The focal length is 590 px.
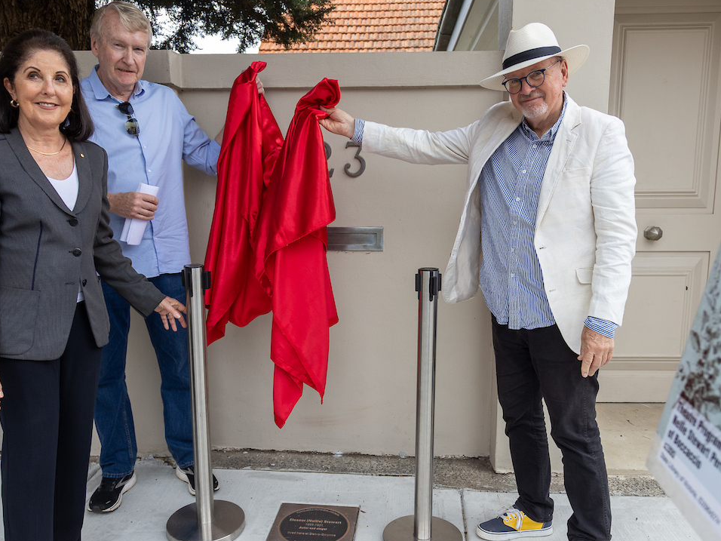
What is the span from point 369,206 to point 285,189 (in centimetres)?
61

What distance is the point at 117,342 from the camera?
282cm

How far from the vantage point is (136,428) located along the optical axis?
3.34 meters

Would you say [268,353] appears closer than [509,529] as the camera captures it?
No

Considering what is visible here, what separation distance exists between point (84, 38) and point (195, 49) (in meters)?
1.25

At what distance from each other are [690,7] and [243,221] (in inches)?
113

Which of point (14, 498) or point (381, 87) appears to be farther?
point (381, 87)

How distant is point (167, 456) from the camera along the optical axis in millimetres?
3341

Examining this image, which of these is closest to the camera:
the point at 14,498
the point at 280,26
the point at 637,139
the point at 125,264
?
the point at 14,498

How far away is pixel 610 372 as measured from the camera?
148 inches

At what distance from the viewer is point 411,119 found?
2984 mm

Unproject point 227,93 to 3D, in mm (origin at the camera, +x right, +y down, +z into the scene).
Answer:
(-689, -915, 3083)

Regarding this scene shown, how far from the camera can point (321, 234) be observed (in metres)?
2.73

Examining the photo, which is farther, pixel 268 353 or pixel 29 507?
pixel 268 353

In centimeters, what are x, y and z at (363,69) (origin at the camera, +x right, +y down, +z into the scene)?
(1, -100, 295)

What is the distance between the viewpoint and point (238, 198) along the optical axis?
277 cm

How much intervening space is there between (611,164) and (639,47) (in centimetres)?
187

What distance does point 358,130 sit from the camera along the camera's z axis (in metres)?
2.60

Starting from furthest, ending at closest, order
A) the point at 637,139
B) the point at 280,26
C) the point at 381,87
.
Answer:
the point at 280,26, the point at 637,139, the point at 381,87

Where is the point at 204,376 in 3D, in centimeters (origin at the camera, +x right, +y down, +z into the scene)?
(-68, 46, 256)

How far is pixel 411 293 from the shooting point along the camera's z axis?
10.2ft

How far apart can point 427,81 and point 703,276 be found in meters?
2.17

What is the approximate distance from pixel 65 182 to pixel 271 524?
171cm
